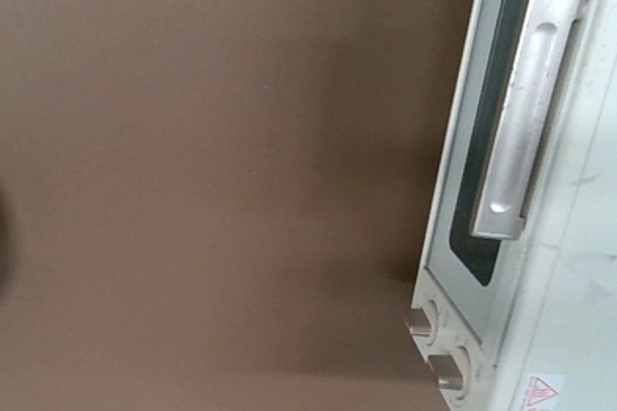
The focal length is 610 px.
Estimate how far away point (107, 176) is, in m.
0.523
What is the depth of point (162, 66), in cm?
48.8
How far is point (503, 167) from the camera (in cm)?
32.9
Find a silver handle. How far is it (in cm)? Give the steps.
Position in the image: (554, 5)
Endpoints: (501, 104), (545, 116)
Apparent size = sqrt((545 - 501)^2 + (116 - 104)^2) = 46 px
Physical size ≈ 2.4 cm
Depth = focal length * physical size / apparent size = 610 * 2.4 / 46 = 31.8 cm
